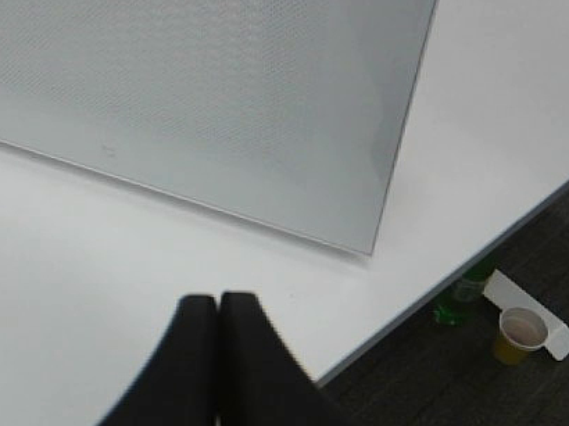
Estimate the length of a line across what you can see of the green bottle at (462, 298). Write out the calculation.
Actual size ≈ 13.4 cm
Endpoints: (436, 322), (491, 274)
Size in the image = √((491 - 436)² + (322 - 274)²) = 73 px
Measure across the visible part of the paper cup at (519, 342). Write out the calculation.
Actual size ≈ 9.5 cm
Endpoints: (515, 364), (527, 309)
Size in the image = √((527 - 515)² + (364 - 309)²) = 56 px
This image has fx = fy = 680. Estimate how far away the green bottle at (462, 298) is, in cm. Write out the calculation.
Depth = focal length · actual size / size in the image = 680 · 13.4 / 73 = 124.8 cm
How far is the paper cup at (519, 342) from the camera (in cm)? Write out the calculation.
Depth = focal length · actual size / size in the image = 680 · 9.5 / 56 = 115.4 cm
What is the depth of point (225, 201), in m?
0.423
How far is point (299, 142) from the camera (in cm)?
35.1
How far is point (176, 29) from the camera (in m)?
0.325
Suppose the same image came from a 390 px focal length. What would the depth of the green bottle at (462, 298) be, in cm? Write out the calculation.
Depth = focal length · actual size / size in the image = 390 · 13.4 / 73 = 71.6 cm
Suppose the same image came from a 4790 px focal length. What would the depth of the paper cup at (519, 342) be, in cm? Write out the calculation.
Depth = focal length · actual size / size in the image = 4790 · 9.5 / 56 = 812.6 cm
